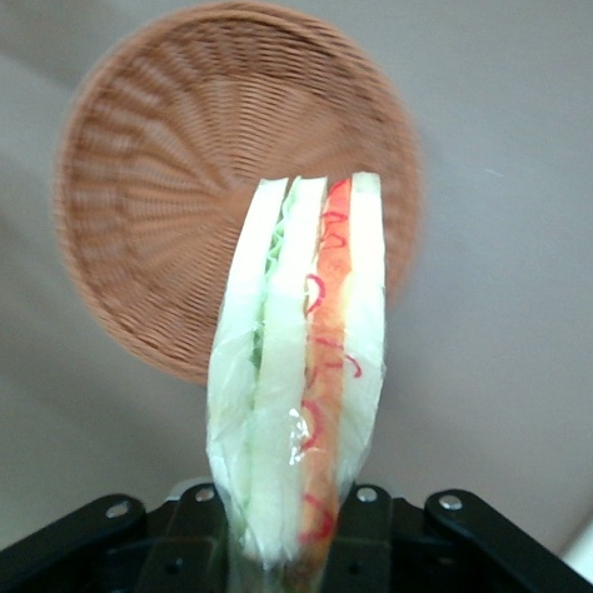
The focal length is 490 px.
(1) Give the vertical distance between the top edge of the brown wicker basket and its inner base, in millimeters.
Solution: 47 mm.
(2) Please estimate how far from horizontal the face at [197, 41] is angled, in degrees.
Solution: 60 degrees.
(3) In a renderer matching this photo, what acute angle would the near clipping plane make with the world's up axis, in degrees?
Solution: 79 degrees.
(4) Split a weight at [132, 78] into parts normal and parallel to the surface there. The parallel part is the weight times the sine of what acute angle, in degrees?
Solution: 56 degrees.
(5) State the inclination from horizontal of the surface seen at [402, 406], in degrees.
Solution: 0 degrees.
